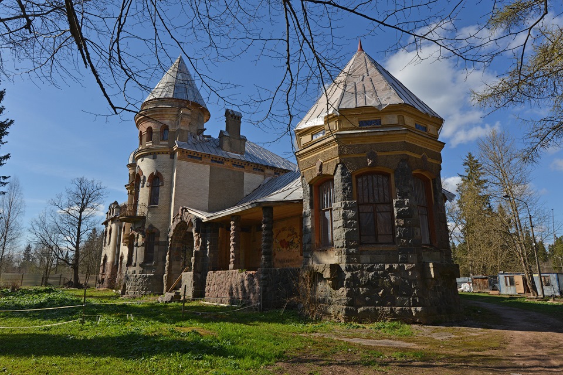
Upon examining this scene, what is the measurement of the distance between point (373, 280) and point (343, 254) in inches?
45.6

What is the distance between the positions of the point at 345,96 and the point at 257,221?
398 inches

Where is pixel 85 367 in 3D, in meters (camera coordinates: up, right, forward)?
(-2.94, -3.21, 5.87)

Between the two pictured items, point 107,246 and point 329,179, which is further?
point 107,246

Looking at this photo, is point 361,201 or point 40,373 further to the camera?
point 361,201

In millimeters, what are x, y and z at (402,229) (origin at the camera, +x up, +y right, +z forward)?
(-1283, 3638, 10844)

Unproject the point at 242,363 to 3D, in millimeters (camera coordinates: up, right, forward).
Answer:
(-2888, -639, 5887)

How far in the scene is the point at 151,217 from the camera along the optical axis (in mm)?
24281

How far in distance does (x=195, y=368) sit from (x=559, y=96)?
10235 millimetres

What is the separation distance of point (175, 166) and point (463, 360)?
69.1ft

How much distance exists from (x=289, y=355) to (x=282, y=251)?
12.0m

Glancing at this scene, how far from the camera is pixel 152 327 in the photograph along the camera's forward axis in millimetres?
9312

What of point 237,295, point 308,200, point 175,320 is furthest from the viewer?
point 237,295

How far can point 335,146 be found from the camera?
39.2 ft

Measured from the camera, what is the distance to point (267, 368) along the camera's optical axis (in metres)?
5.79

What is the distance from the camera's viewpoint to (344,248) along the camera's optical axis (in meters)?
11.0

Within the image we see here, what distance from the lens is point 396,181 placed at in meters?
11.3

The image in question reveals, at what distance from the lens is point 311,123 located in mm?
13086

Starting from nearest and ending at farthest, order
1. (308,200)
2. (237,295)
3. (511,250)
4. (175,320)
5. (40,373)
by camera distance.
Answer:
(40,373), (175,320), (308,200), (237,295), (511,250)

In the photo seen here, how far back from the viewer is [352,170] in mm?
11578

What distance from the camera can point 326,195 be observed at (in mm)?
12500

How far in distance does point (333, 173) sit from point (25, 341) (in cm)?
930

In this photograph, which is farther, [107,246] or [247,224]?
[107,246]
